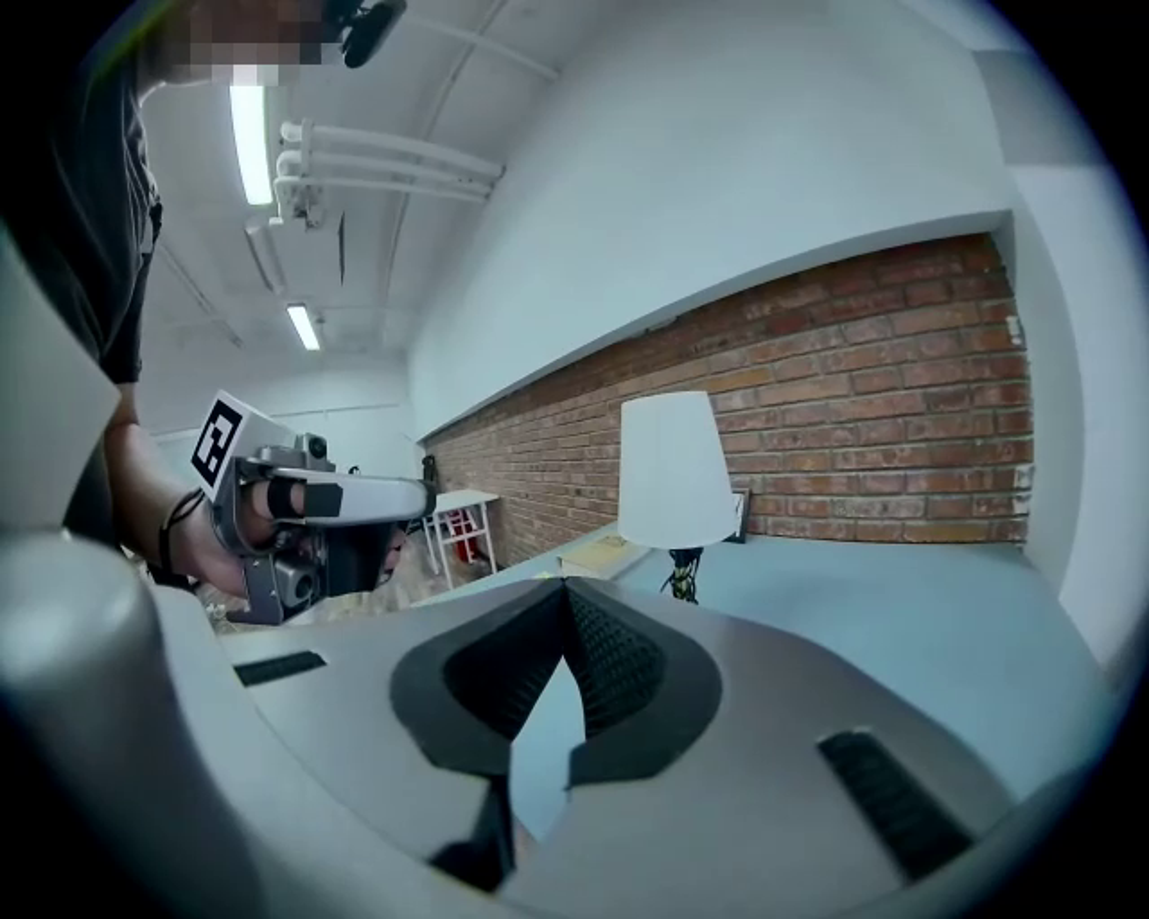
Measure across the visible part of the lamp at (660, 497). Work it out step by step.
True span ≈ 13.3 cm
Opposite edges: (620, 497), (729, 497)
Span in pixels = 729 − 620 = 109 px
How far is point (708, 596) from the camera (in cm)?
48.4
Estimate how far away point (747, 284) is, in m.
0.543
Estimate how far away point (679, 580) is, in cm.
34.9
